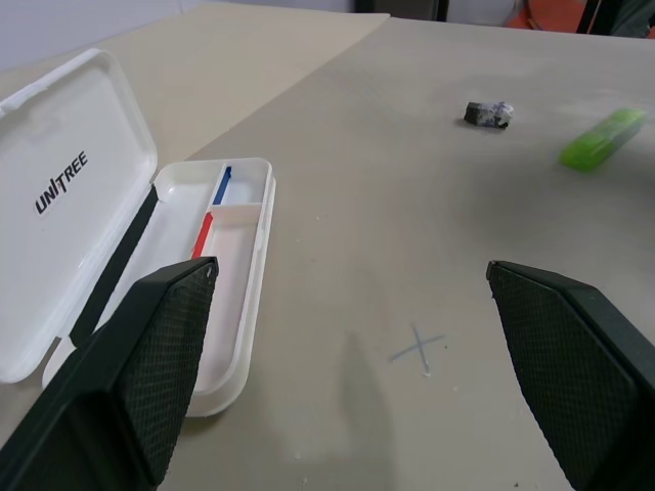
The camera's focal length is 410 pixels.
Could you check which is nearer to the camera, the surface at (437, 413) or the surface at (528, 382)? Between the surface at (437, 413) and the surface at (528, 382), the one that comes first in depth is the surface at (528, 382).
Could you check which is nearer to the camera, the surface at (29, 322) or the surface at (73, 225)? Between the surface at (29, 322) and the surface at (73, 225), the one that comes first in depth is the surface at (29, 322).
Could you check which is nearer to the camera, the surface at (264, 221) or the faint pencilled cross @ (419, 346)? Between the surface at (264, 221) and the faint pencilled cross @ (419, 346), the one that comes first in depth is the faint pencilled cross @ (419, 346).
Could you check which is nearer to the camera, the surface at (359, 472) or the surface at (247, 383)? Between the surface at (359, 472) and the surface at (247, 383), the one that comes first in depth is the surface at (359, 472).
